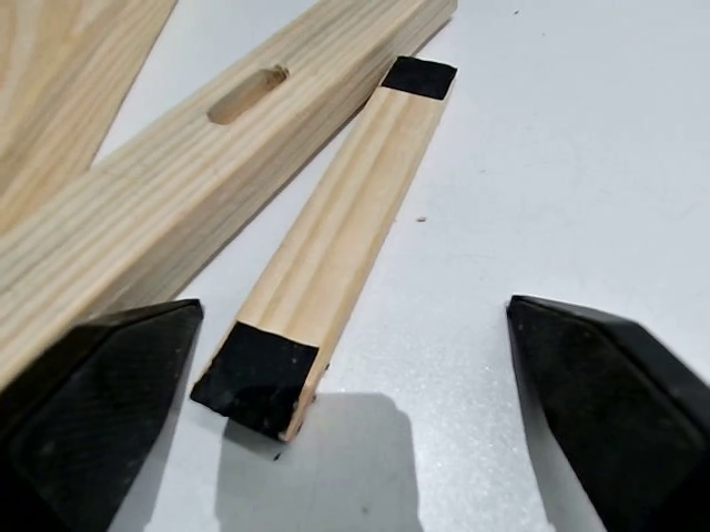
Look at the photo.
the long slotted leg at column 190, row 178–the spot at column 260, row 462 distance: 8 cm
camera depth of the spot at column 418, row 290: 10 cm
the long slotted leg at column 190, row 178 distance to camera: 9 cm
